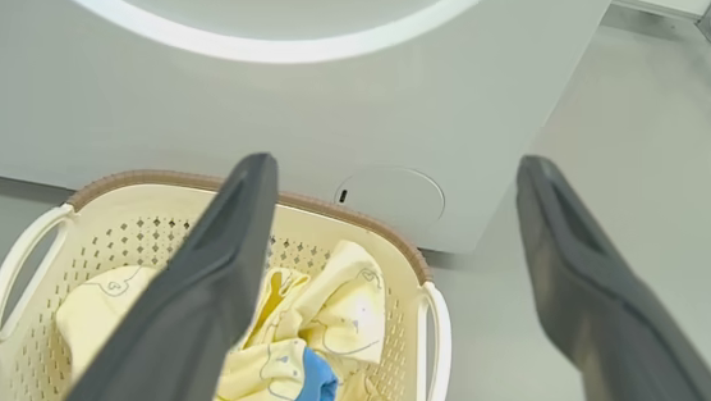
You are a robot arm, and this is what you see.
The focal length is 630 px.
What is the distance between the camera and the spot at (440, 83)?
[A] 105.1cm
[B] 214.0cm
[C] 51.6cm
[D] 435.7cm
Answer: [C] 51.6cm
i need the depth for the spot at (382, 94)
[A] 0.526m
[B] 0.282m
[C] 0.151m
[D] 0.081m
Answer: [A] 0.526m
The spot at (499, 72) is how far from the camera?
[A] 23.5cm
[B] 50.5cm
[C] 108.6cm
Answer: [B] 50.5cm
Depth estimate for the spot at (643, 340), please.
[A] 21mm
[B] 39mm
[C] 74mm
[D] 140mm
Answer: [C] 74mm
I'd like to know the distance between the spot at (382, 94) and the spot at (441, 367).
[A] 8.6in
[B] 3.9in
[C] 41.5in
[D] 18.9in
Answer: [A] 8.6in
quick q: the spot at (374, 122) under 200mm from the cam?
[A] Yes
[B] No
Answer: [B] No
